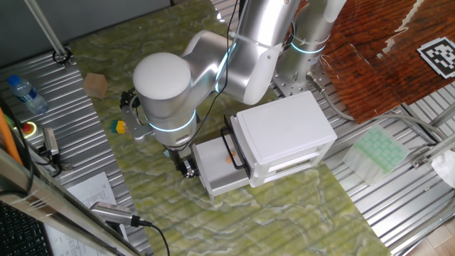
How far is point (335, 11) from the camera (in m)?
0.93
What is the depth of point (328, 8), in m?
0.91
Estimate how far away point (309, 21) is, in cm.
98.1
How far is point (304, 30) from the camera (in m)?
1.01
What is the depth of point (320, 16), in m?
0.95
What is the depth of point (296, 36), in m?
1.05
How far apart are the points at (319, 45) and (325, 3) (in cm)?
18.1
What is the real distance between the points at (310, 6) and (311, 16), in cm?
3.3
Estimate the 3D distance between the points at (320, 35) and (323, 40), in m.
0.04
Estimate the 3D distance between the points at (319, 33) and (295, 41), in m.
0.09
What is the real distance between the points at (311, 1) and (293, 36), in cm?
16.5
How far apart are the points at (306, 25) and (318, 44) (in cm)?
8.9
